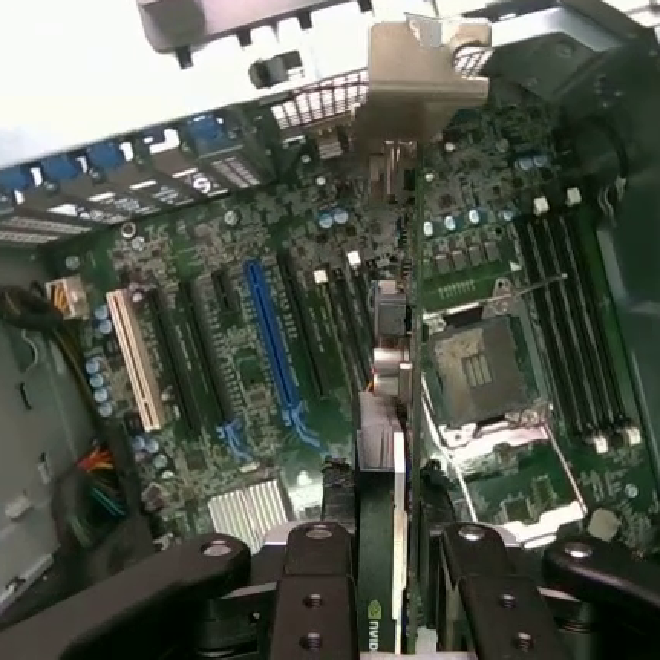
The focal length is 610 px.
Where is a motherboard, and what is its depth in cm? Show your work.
Location: (228, 326)
Opposite edges: (103, 418), (613, 314)
Apparent span = sqrt((613 - 103)^2 + (418 - 314)^2) = 520 px
Physical span ≈ 31.9 cm
Distance from the camera = focal length * physical span / apparent span = 610 * 31.9 / 520 = 37.4 cm
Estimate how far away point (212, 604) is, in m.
0.09
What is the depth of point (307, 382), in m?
0.37
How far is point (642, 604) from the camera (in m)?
0.09
